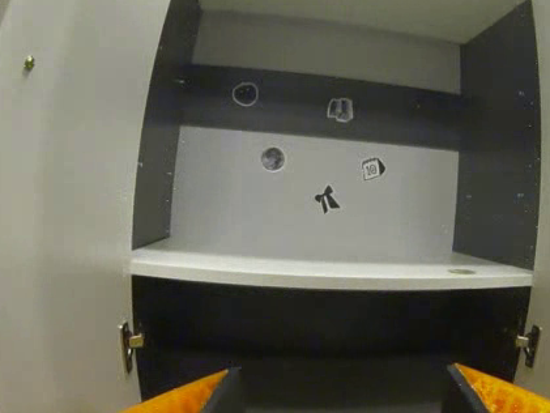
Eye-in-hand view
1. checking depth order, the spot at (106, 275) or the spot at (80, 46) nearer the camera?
the spot at (80, 46)
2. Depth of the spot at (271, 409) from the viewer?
45.9 centimeters
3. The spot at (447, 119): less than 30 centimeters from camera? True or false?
false
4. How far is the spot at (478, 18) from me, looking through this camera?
56.5 centimeters
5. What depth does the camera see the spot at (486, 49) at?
58.9 centimeters
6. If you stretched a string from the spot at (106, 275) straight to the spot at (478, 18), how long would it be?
66.1 centimeters
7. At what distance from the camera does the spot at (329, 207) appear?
68.4 centimeters
